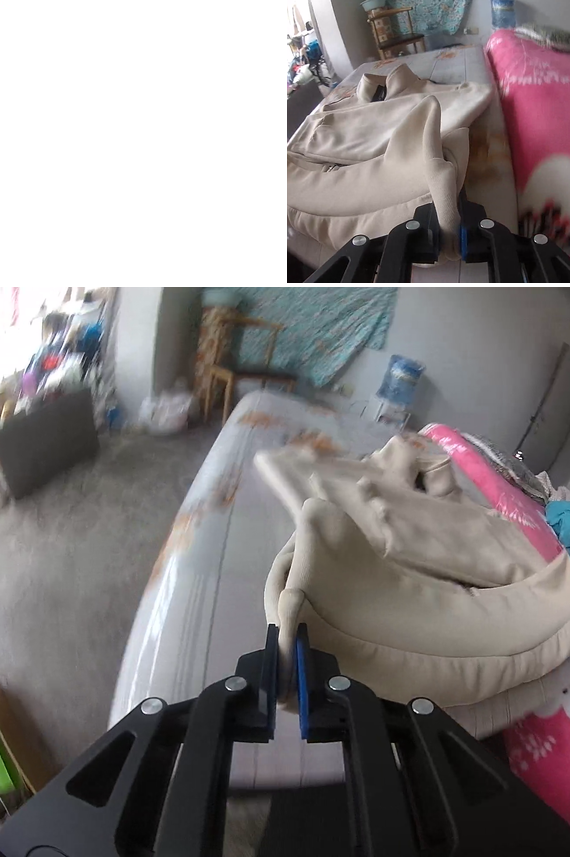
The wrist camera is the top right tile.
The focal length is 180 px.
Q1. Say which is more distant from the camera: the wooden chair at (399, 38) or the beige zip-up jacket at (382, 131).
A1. the wooden chair

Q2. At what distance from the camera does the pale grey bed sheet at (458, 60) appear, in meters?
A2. approx. 0.517 m

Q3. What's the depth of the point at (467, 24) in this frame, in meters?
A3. approx. 1.610 m

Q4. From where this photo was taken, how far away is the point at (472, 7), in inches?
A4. approx. 56.9 in

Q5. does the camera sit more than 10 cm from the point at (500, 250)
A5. no

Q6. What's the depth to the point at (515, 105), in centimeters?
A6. approx. 28.9 cm

